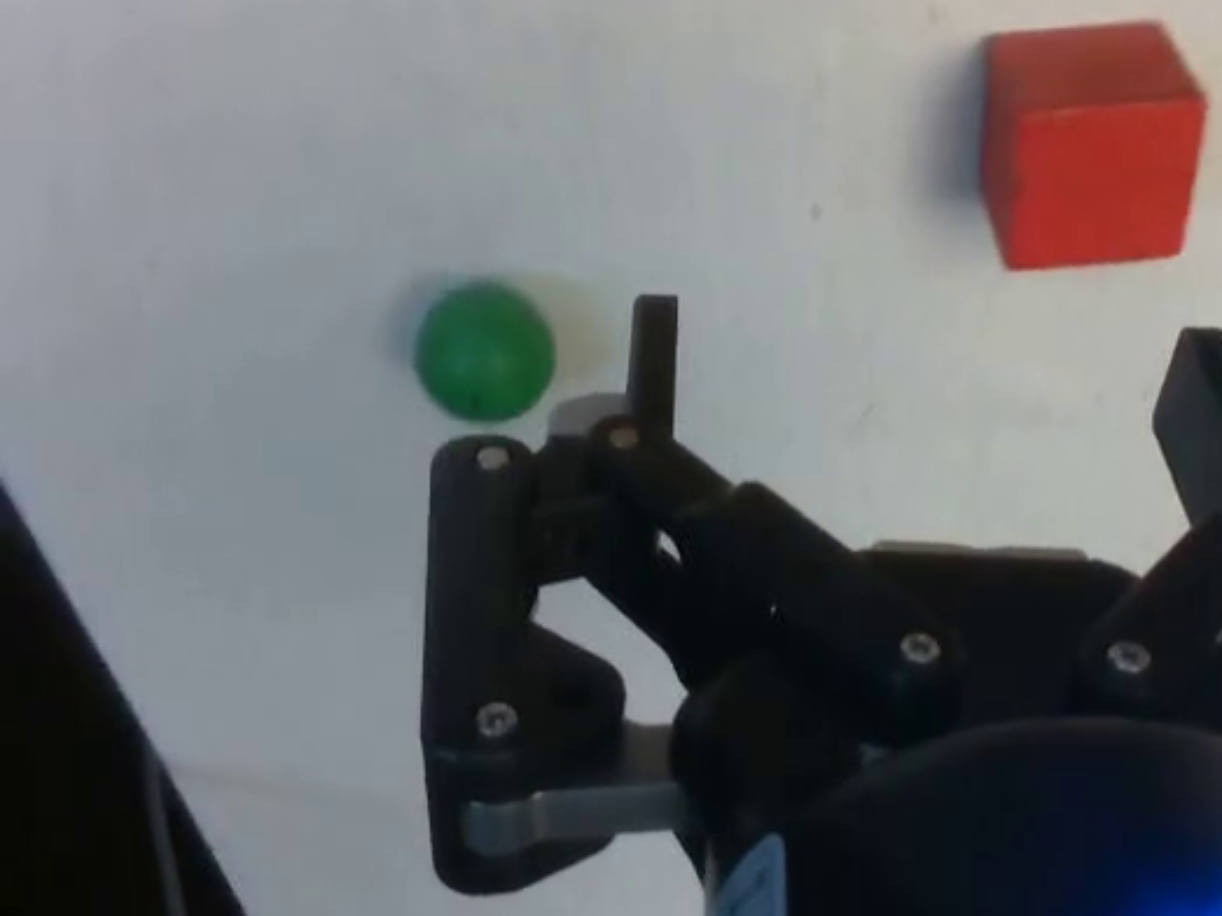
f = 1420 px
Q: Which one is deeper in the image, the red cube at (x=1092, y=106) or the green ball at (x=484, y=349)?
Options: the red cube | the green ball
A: the green ball
